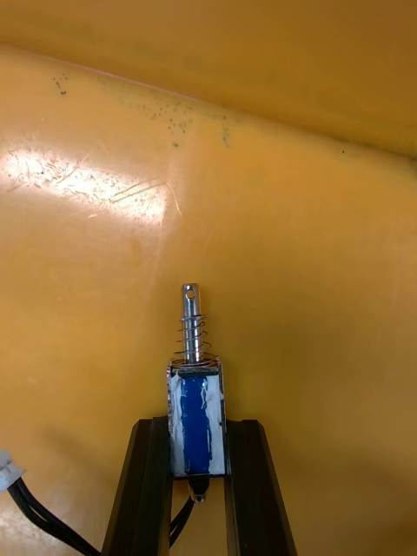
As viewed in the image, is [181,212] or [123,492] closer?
[123,492]

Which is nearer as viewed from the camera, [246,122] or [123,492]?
[123,492]

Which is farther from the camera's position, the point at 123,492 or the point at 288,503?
the point at 288,503

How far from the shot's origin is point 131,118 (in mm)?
106

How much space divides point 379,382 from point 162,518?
0.077 m

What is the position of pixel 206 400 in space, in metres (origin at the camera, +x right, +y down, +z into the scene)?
(0.002, 0.035, 0.093)

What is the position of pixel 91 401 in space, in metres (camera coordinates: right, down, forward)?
(-0.034, 0.041, 0.105)

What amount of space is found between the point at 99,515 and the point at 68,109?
0.127 metres

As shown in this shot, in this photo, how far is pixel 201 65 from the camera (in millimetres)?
93

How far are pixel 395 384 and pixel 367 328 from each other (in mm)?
20

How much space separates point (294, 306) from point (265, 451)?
4.2cm

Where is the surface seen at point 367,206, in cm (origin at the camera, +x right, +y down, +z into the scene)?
(5.3, -2.0, 10.8)

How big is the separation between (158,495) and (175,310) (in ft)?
0.161

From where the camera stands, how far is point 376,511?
0.107m

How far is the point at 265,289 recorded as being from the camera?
10.7 centimetres

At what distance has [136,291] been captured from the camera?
106 mm

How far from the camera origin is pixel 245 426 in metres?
0.095

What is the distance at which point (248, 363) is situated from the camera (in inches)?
4.19

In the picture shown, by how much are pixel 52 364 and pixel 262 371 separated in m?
0.065

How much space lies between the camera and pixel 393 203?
0.108m

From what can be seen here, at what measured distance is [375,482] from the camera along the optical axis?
0.352ft
